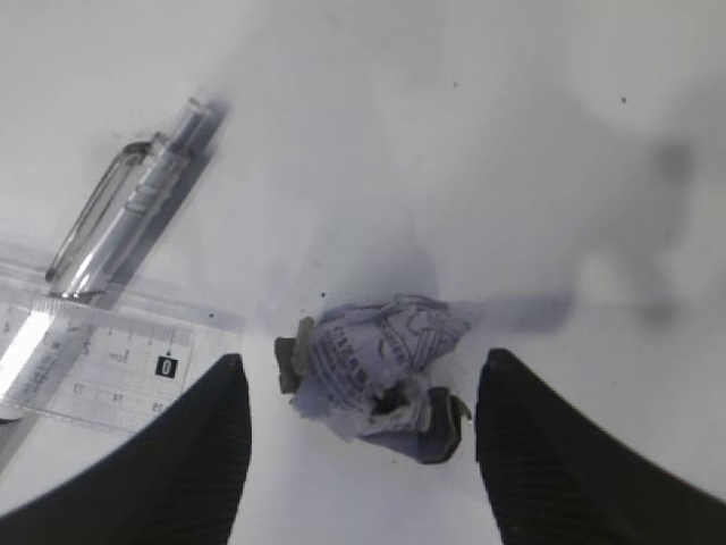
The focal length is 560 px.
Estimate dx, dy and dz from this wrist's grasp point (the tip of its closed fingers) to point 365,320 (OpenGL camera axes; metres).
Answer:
(0.001, 0.008, -0.019)

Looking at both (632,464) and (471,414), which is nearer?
(632,464)

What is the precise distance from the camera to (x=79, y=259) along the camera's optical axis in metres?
0.141

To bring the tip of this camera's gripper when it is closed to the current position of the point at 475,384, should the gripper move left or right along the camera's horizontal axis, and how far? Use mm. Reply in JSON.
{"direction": "right", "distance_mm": 31}

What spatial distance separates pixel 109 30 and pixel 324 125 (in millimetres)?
59

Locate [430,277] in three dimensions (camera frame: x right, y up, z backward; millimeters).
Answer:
(17, -7, -148)

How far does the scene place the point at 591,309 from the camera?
0.485ft

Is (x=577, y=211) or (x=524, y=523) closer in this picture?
(x=524, y=523)

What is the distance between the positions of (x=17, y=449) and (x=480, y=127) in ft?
0.504

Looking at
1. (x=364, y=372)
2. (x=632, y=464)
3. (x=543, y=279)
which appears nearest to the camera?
(x=632, y=464)

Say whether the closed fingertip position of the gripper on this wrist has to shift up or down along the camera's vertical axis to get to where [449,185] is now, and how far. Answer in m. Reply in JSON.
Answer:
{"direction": "up", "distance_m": 0.042}

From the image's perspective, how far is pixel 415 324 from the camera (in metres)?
0.134

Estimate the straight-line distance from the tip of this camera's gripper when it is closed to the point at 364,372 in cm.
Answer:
0.5

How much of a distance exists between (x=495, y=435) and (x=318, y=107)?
8.8cm

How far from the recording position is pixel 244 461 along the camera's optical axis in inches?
4.50

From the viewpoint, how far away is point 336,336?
0.137 m

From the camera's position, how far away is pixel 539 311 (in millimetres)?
148

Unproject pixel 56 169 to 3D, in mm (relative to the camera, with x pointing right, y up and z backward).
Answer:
(-80, 21, -146)

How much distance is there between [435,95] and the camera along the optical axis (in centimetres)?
14.2

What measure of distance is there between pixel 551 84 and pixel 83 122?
0.393 ft

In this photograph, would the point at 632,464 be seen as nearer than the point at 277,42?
Yes

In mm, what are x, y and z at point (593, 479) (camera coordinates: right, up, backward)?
(29, -30, -72)

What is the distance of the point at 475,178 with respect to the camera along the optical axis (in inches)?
5.68

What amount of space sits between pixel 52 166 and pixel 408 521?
135 millimetres

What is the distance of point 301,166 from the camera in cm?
14.5

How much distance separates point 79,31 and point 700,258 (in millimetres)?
169

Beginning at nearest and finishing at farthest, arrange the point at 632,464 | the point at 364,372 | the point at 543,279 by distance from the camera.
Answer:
1. the point at 632,464
2. the point at 364,372
3. the point at 543,279
